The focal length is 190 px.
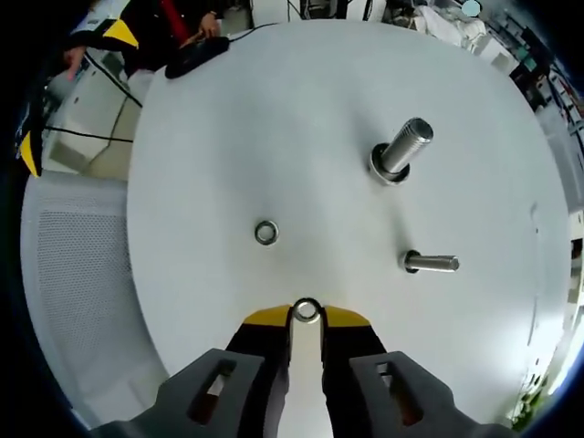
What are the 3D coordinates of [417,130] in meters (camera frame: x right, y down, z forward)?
(0.068, -0.053, 0.088)

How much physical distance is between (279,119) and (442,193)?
0.565 feet

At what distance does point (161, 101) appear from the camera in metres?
0.18

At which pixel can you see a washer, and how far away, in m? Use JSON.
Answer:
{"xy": [307, 310], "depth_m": 0.123}

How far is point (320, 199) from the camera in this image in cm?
15.1

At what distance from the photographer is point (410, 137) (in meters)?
0.09

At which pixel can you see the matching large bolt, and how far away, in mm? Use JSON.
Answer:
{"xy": [401, 150], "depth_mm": 106}

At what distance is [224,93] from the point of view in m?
0.17

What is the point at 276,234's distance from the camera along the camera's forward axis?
14.8 cm

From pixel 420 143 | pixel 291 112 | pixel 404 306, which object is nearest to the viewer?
pixel 420 143

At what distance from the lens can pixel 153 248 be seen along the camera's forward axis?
151 millimetres

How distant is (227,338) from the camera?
137mm

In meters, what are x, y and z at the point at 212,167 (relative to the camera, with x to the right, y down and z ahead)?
(-0.079, -0.051, 0.159)

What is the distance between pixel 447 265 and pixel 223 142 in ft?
0.67

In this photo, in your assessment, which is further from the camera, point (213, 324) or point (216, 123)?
point (216, 123)

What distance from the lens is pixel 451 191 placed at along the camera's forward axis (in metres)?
0.15

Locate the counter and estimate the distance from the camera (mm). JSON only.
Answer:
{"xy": [202, 136], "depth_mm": 166}

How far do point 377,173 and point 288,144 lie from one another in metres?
0.08

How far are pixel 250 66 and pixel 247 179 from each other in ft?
0.54

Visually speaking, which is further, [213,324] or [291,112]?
[291,112]
